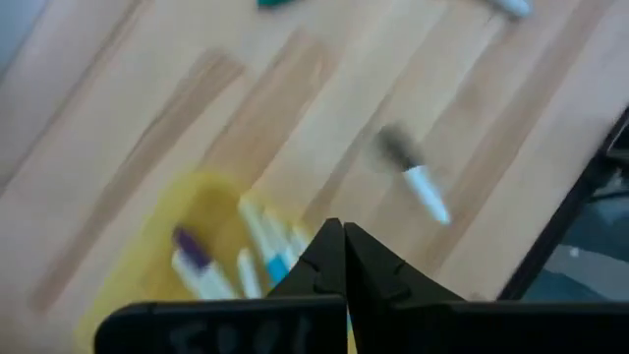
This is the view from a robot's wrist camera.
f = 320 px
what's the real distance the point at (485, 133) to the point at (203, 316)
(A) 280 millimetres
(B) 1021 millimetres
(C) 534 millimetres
A
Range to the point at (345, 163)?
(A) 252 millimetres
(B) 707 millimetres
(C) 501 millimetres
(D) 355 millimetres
A
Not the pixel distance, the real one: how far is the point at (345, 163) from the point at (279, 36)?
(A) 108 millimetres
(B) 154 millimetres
A
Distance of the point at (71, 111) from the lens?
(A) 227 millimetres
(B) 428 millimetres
A
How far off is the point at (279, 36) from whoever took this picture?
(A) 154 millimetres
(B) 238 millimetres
B
